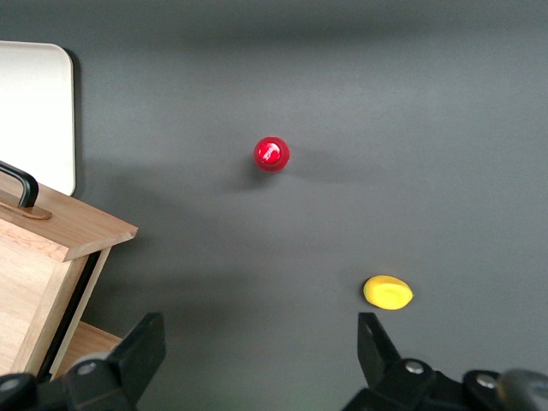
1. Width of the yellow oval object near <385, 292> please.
I'd say 8.1 cm.
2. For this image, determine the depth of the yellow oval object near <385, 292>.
About 57.9 cm.
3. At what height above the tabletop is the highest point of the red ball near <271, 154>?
It reaches 18.9 cm.
